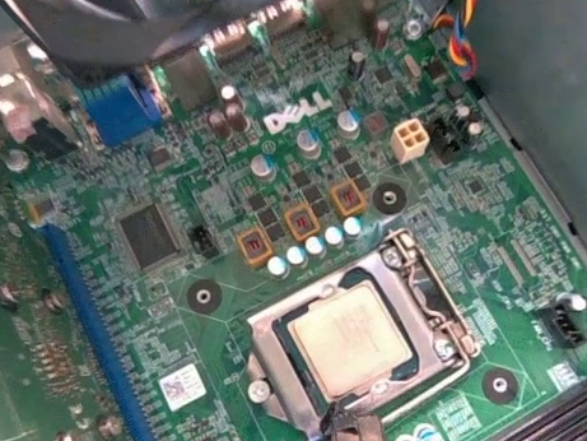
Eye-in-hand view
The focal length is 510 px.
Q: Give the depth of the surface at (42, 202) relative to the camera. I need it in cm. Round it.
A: ~19 centimetres
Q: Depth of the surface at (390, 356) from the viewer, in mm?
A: ~166 millimetres
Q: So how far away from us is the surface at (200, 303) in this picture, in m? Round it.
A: ~0.18 metres
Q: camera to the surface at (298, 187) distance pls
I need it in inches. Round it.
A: ~7 inches
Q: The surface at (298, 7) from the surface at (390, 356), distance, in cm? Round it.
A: ~14 centimetres
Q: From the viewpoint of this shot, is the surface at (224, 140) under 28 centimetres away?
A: Yes
